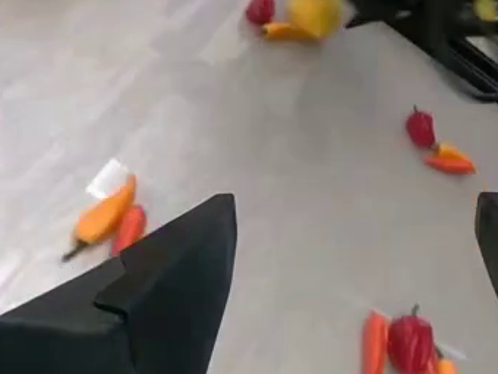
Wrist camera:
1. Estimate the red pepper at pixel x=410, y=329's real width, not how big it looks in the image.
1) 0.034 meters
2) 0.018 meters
1
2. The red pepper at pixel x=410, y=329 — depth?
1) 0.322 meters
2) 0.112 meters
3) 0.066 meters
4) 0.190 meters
1
